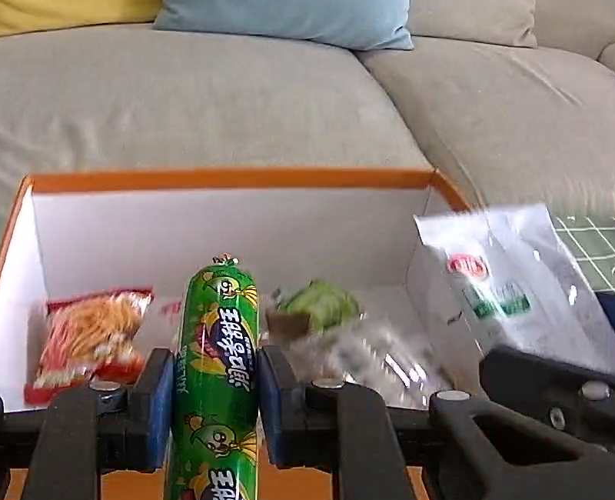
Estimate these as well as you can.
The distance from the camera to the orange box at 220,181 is 38 centimetres.
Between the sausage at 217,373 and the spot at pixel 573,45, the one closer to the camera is the sausage at 217,373.
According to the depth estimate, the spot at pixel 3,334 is 27 centimetres from the camera.
